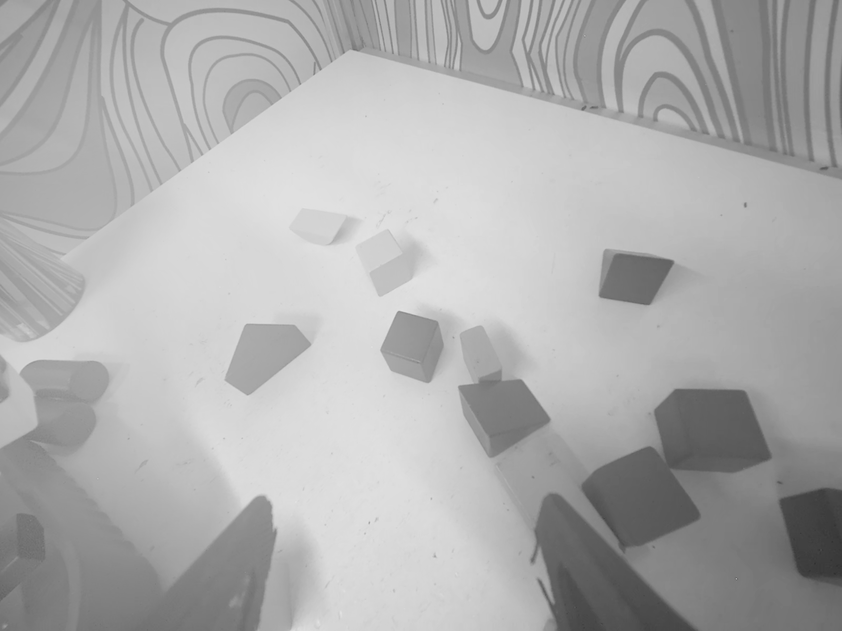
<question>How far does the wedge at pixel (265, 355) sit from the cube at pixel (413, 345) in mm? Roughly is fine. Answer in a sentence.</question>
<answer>The actual distance between the cube at pixel (413, 345) and the wedge at pixel (265, 355) is close to 110 mm.</answer>
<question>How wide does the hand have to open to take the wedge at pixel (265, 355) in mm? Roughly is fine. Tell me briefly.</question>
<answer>The wedge at pixel (265, 355) is approximately 39 mm in width.</answer>
